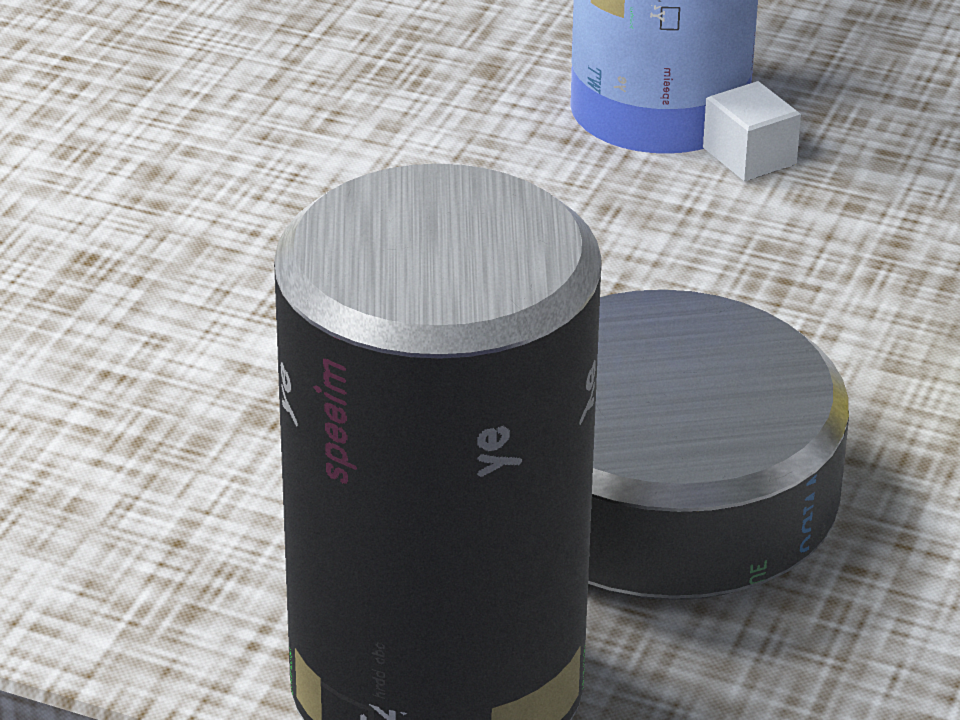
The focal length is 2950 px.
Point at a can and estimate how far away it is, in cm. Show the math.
Pixel: (437, 446)
Edge pixels: (281, 442), (593, 442)
Span in pixels = 593 - 281 = 312 px
True span ~ 6.4 cm
Distance from the camera = focal length * true span / span in pixels = 2950 * 6.4 / 312 = 60.5 cm
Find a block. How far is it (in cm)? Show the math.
Pixel: (751, 131)
Edge pixels: (703, 147), (800, 114)
Span in pixels = sqrt((800 - 703)**2 + (147 - 114)**2) = 102 px
True span ~ 3.1 cm
Distance from the camera = focal length * true span / span in pixels = 2950 * 3.1 / 102 = 89.7 cm
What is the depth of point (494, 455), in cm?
58.6
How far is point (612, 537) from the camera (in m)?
0.677
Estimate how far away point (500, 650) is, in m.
0.618
